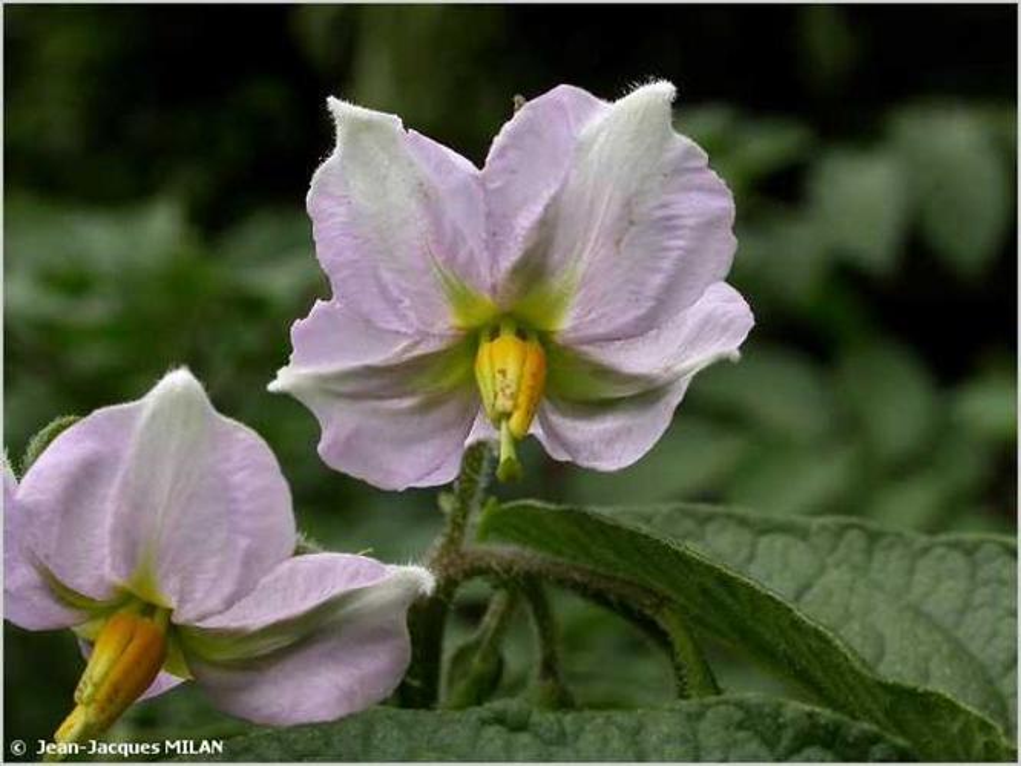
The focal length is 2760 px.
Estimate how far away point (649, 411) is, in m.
0.18
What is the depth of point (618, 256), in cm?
17.6
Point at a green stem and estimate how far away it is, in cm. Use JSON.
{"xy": [604, 595], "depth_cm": 18.3}
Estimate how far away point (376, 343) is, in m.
0.18
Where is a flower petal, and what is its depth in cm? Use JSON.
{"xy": [161, 501], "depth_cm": 16.5}
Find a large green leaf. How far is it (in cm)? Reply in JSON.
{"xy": [583, 733], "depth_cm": 16.2}
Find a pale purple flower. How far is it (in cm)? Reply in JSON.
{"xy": [509, 270], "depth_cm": 17.9}
